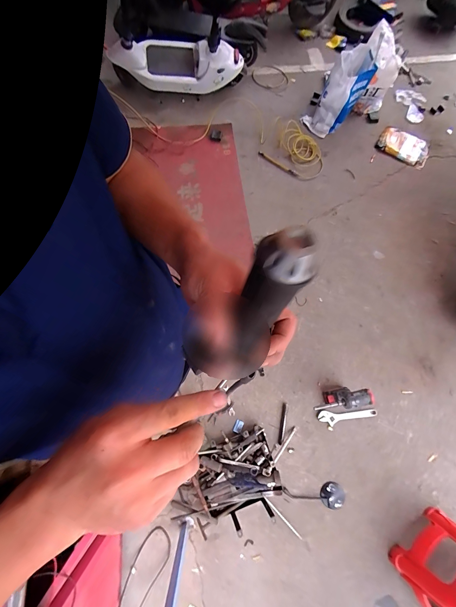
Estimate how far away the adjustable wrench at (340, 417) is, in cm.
127.0
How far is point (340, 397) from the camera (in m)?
1.15
